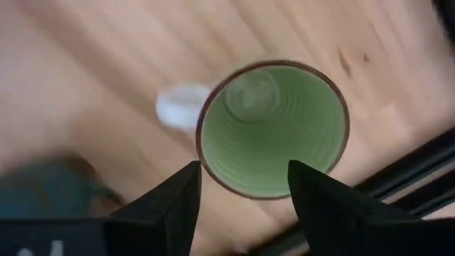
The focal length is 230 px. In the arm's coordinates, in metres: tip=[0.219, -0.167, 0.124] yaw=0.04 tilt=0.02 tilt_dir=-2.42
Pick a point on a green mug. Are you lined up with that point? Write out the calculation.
Green mug: pixel (263, 116)
Going straight down, the gripper lands at: (239, 105)
Error right in the image ≈ 0.022 m
Error up in the image ≈ -0.009 m
Image right, in the arm's axes = (cos(yaw), sin(yaw)) = (cos(0.04), sin(0.04)) = (0.999, 0.040)
Image up, in the arm's axes = (-sin(yaw), cos(yaw)) = (-0.040, 0.999)
Move = error right · image right + error up · image up = 0.022 · (0.999, 0.040) + (-0.009) · (-0.040, 0.999) = (0.022, -0.008) m
Target = tip + move = (0.219, -0.167) + (0.022, -0.008) = (0.241, -0.175) m
Distance to move = √(0.022² + (-0.008)²) = 0.023 m
Lined up (within 0.02 m)? 0.023 ≥ 0.02, so no
